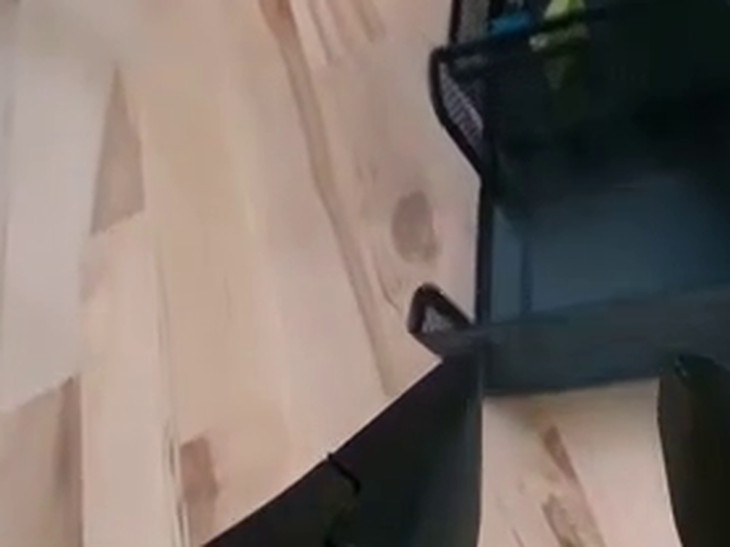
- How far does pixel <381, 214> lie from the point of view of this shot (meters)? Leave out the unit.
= 0.33
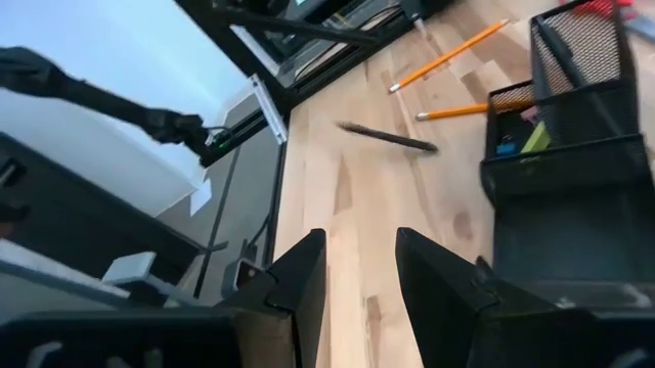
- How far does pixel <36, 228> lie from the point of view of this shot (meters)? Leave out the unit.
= 1.72
